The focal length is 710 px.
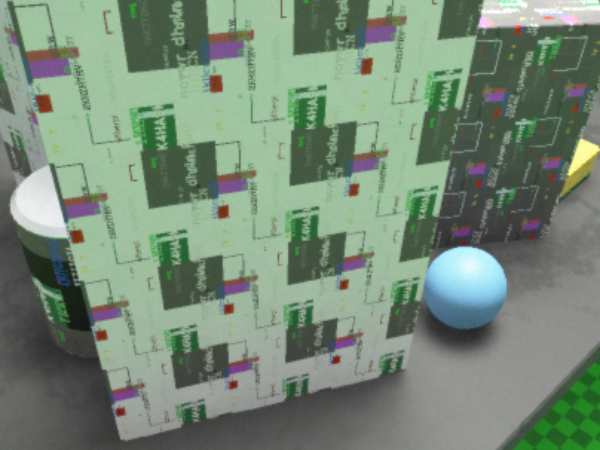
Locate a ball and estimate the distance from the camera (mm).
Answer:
(465, 287), 457 mm

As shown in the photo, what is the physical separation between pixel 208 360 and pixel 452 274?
17.2 centimetres

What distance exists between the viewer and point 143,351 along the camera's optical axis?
0.372 metres

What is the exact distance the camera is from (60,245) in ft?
1.306

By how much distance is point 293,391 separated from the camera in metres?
0.437

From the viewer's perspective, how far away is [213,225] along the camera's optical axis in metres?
0.335

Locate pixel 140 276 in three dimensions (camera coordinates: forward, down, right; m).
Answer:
(0.340, 0.025, -0.076)

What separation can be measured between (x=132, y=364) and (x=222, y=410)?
7.5 centimetres

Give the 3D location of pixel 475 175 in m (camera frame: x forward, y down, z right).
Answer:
(0.518, -0.035, 0.129)

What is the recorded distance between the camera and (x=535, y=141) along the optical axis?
1.665 feet

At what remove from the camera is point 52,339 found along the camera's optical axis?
47.6cm

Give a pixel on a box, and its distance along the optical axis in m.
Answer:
(523,110), 0.488 m

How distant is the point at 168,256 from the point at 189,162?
0.171ft

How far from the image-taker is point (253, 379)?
417 mm

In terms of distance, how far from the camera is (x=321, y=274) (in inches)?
14.89
